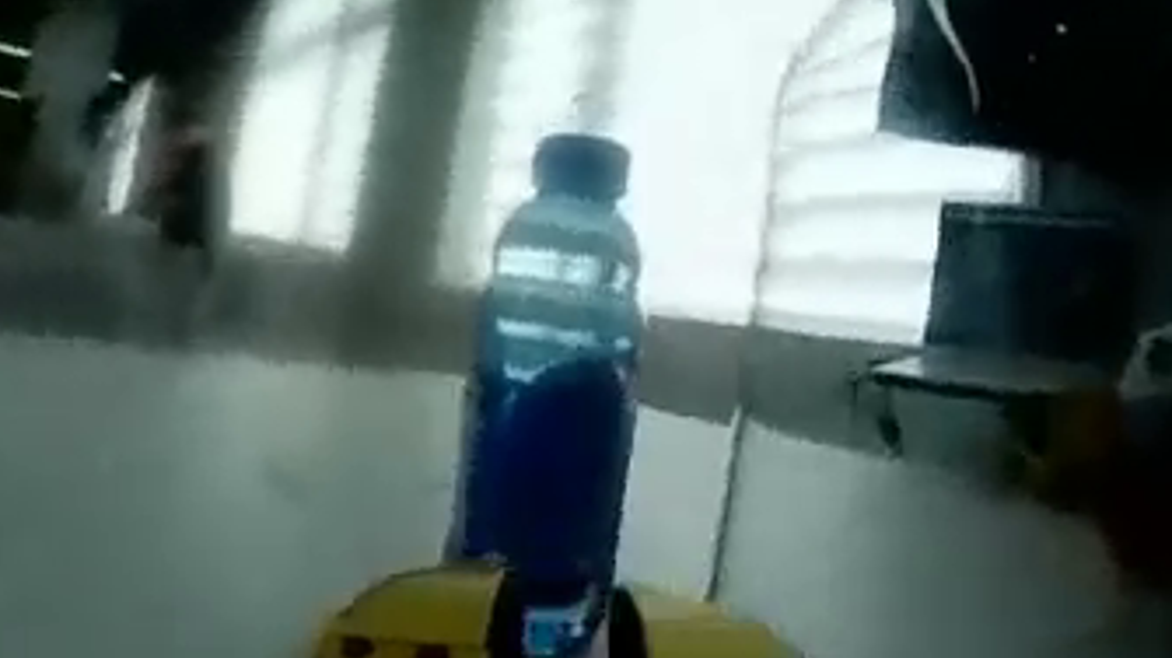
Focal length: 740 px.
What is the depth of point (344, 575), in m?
0.38
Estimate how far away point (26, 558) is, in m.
0.27
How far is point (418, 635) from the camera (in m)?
0.09
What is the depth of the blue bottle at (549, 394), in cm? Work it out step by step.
True span ≈ 6.6 cm
Edge pixels: (469, 384), (635, 405)
Span in pixels = √((635 - 469)² + (405 - 384)²) = 167 px
Depth = focal length · true span / span in pixels = 740 · 6.6 / 167 = 29.2 cm
